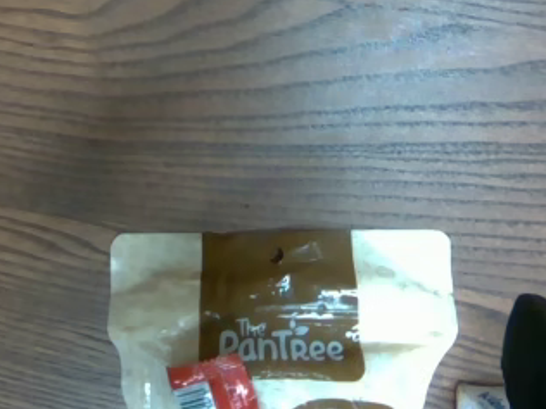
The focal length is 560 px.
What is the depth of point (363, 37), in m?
0.254
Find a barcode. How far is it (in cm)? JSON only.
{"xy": [192, 396], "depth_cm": 23.8}
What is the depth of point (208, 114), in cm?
26.3
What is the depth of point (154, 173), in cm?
26.8
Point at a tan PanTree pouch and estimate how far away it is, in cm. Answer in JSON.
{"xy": [320, 301], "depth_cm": 24.8}
